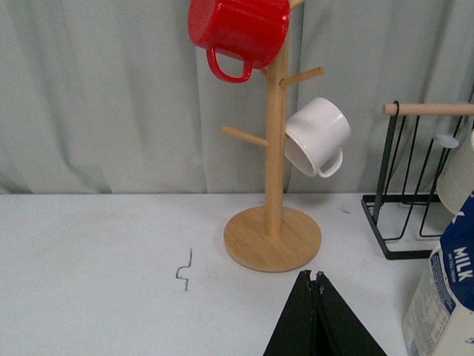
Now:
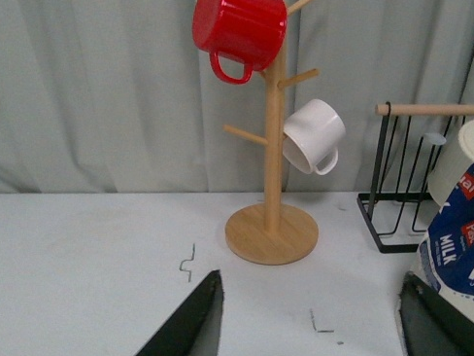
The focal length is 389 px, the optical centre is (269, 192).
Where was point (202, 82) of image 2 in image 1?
[199, 79]
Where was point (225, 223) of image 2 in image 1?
[224, 227]
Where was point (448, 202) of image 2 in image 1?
[462, 212]
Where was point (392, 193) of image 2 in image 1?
[399, 194]
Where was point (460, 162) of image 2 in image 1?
[473, 167]
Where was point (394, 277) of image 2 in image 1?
[402, 286]
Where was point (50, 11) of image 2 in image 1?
[37, 3]
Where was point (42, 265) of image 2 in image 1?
[31, 271]
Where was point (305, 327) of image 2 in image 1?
hidden
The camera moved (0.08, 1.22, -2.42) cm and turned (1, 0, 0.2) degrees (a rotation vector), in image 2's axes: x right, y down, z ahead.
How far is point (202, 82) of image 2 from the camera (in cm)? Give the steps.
In image 1: (199, 79)
Lens distortion: small
With the camera's turn undone = (199, 79) rotated by (-1, 0, -0.2) degrees = (199, 87)
Disparity in y = 87 − 82 = 5 px, too small to triangulate
Depth ≈ 48.7 cm
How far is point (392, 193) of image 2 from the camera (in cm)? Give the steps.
In image 1: (399, 194)
Lens distortion: small
With the camera's turn undone = (399, 194) rotated by (-1, 0, -0.2) degrees = (399, 200)
Disparity in x = 399 − 392 = 7 px, too small to triangulate
Depth ≈ 60.3 cm
